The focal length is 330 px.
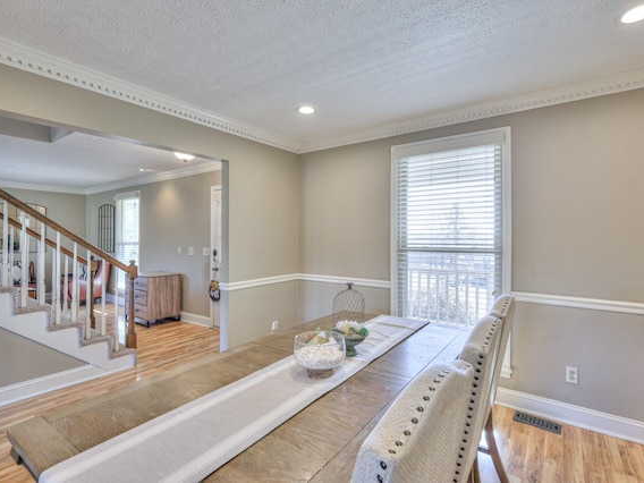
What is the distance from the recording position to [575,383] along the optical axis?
227cm

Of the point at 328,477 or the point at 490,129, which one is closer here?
the point at 328,477

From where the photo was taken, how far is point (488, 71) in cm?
209

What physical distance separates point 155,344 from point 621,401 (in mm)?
4680

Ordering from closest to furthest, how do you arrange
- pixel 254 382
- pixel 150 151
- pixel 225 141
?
pixel 254 382
pixel 225 141
pixel 150 151

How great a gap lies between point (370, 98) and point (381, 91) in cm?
14

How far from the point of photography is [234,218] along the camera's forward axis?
3190 millimetres

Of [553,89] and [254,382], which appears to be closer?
[254,382]

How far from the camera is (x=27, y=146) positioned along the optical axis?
13.7 ft

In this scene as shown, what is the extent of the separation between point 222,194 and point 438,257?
208cm

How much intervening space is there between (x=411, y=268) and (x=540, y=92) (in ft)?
5.56

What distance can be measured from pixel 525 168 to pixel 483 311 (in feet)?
3.83

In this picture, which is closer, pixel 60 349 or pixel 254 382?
pixel 254 382

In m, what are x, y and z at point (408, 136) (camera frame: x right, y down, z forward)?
(0.82, -0.98, 3.06)

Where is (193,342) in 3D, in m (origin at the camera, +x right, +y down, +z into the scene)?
(-1.64, 1.30, 4.34)

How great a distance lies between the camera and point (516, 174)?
2.49 metres

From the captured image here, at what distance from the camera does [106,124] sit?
2.30 metres

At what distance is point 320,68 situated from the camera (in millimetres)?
2101

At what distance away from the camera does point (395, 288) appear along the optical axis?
10.2 ft

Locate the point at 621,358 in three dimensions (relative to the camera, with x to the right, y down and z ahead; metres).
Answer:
(2.01, 0.79, 2.12)

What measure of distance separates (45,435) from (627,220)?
3107mm

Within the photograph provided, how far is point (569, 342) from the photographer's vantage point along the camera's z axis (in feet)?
7.54

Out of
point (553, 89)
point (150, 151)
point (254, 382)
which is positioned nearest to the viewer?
point (254, 382)
